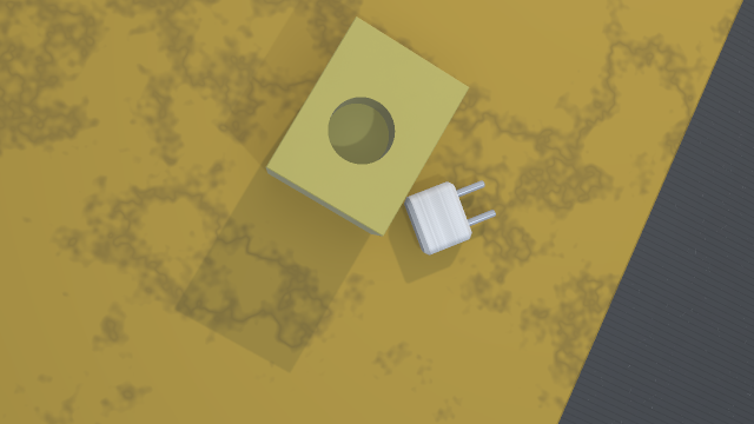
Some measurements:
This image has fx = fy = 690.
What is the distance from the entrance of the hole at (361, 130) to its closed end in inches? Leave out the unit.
0.8
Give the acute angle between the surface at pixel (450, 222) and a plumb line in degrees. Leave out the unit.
90
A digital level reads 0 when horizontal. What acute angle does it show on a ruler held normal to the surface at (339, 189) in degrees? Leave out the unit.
90
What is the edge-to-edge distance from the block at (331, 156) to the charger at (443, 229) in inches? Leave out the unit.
0.3
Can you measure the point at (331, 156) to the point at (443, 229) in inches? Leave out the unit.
3.5
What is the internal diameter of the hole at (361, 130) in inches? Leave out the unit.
1.4
